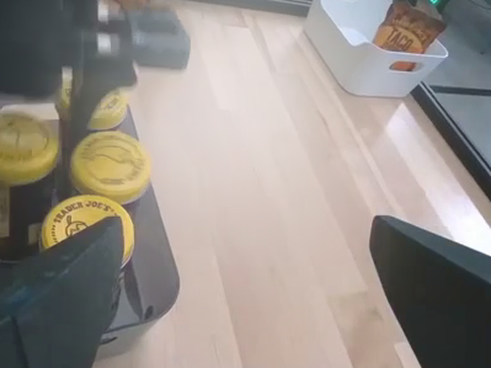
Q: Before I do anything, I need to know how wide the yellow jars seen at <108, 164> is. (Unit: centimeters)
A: ~4.9 cm.
